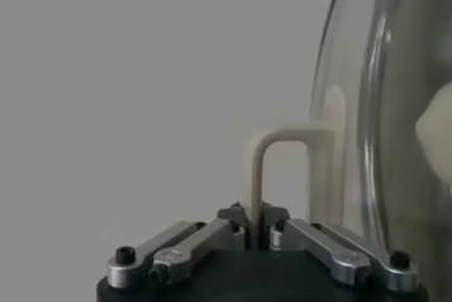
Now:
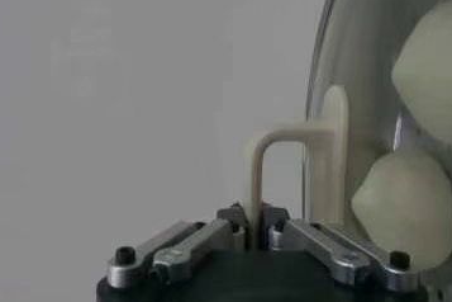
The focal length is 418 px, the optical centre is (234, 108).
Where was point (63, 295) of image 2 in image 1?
[101, 230]
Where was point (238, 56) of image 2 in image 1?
[285, 5]
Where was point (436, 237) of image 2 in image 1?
out of view
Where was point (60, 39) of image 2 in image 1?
out of view
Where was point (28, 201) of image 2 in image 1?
[71, 136]
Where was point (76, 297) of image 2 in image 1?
[113, 234]
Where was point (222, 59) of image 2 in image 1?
[269, 6]
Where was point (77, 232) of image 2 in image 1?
[117, 170]
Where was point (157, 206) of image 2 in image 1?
[197, 149]
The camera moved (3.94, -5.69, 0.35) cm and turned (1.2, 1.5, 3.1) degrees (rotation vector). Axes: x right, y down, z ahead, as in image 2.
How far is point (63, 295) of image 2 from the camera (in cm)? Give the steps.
Match in image 1: (101, 230)
Lens distortion: small
Corrected for the turn = (101, 230) rotated by (-1.2, -1.5, -3.1) degrees = (95, 248)
Shift in y = 248 - 295 = -47 px
Pixels from centre = 248 - 108 = 140 px
Depth = (focal length * move down - pixels from centre * move ahead) / shift = (418 * (-5.69) - 140 * 0.35) / (-47) = (-2378.42 - 49) / (-47) = -2427.42 / (-47) = 51.6 cm
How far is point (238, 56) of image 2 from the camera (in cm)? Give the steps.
Match in image 1: (285, 5)
Lens distortion: small
Corrected for the turn = (285, 5) rotated by (-1.2, -1.5, -3.1) degrees = (268, 12)
Shift in y = 12 - 56 = -44 px
Pixels from centre = 12 - 108 = -96 px
Depth = (focal length * move down - pixels from centre * move ahead) / shift = (418 * (-5.69) - (-96) * 0.35) / (-44) = (-2378.42 - (-33.6)) / (-44) = -2344.82 / (-44) = 53.3 cm
